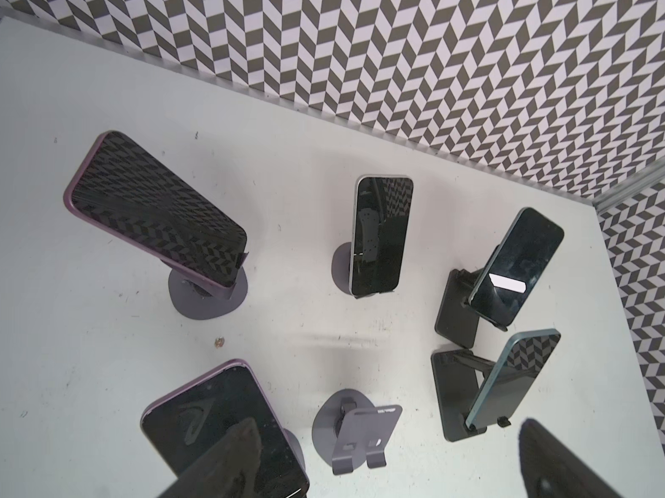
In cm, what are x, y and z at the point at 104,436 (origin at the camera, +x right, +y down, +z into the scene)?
(-22.3, 17.6, 31.2)

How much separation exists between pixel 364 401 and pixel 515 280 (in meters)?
0.258

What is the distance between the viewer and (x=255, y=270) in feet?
1.338

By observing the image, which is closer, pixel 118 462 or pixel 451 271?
pixel 118 462

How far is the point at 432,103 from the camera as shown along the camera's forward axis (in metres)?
0.503

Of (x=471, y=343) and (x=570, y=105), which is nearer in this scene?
(x=471, y=343)

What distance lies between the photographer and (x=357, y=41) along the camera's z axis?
17.31 inches

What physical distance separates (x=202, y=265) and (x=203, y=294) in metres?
0.088

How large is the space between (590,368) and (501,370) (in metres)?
0.365

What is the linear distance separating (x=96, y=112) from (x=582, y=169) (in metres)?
0.896

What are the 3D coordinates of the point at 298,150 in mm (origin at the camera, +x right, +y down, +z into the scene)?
(-50, -154, 505)

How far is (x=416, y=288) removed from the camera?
0.449 metres

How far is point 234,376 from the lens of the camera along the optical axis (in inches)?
9.06

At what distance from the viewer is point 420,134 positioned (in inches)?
22.04

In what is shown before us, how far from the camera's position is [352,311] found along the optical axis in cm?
41.1

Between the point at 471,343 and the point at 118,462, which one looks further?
the point at 471,343

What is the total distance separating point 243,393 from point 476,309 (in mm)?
304

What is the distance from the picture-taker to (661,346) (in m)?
0.495

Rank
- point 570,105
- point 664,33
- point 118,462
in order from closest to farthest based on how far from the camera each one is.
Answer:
point 118,462, point 664,33, point 570,105

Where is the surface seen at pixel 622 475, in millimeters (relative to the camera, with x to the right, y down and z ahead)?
(495, 363, 389)

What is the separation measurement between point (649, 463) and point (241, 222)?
2.636 ft

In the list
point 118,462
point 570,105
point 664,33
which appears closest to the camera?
point 118,462

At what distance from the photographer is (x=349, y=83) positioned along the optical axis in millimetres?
494
